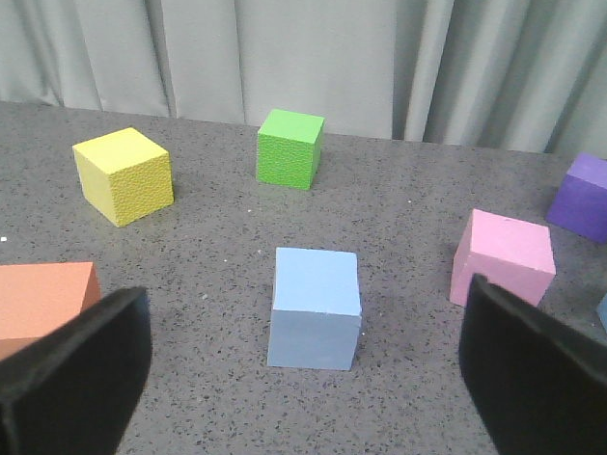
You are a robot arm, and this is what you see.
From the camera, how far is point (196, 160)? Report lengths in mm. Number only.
544
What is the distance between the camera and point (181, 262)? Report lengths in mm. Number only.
415
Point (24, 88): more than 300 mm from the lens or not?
yes
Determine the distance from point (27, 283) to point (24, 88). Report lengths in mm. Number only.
410
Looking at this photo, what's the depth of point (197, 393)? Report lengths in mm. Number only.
323
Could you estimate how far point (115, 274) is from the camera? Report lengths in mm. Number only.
399
